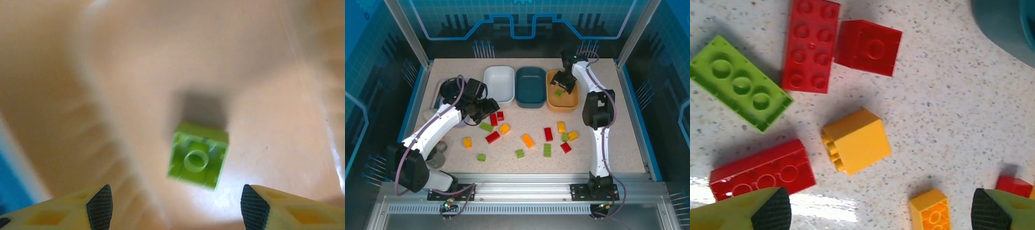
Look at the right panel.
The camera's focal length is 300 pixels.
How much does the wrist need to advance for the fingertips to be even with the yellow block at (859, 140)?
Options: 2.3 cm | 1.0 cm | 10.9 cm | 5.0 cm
10.9 cm
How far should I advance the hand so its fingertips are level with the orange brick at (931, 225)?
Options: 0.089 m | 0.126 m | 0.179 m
0.126 m
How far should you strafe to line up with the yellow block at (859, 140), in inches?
0.6 in to the left
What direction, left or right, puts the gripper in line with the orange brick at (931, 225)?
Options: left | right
right
